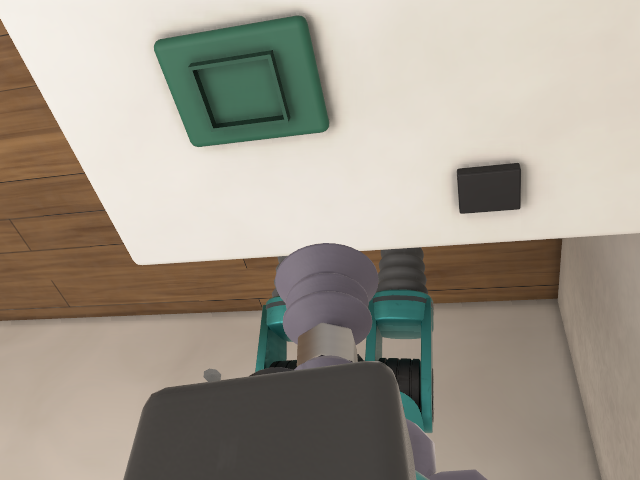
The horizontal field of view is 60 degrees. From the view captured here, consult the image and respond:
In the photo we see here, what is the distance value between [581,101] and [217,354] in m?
1.571

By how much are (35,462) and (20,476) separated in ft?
0.165

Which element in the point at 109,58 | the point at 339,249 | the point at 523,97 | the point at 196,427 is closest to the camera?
the point at 196,427

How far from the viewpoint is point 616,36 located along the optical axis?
1.372 feet

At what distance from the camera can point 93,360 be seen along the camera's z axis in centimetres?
194.1

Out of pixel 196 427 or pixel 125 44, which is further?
pixel 125 44

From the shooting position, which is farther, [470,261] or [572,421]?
[470,261]

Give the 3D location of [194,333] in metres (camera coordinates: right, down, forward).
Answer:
(-0.437, 0.325, 1.940)

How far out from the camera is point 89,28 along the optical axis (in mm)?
475

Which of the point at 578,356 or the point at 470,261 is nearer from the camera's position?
the point at 578,356

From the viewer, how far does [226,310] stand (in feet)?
6.519

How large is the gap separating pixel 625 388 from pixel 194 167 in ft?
2.993

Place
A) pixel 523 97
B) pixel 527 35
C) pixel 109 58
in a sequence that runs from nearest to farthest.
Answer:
pixel 527 35, pixel 523 97, pixel 109 58

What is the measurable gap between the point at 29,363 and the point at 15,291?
0.938 ft

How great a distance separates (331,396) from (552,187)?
0.497 meters

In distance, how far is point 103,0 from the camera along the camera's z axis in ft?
1.502

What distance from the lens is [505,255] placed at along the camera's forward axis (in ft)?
5.399

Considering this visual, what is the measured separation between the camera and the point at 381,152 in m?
0.511

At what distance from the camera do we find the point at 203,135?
50.9cm

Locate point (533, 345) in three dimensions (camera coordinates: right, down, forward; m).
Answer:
(0.616, 0.304, 1.609)

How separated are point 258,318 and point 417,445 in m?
1.865

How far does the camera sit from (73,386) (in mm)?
1864

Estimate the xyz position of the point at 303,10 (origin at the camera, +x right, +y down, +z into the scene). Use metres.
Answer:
(-0.013, -0.181, 0.439)
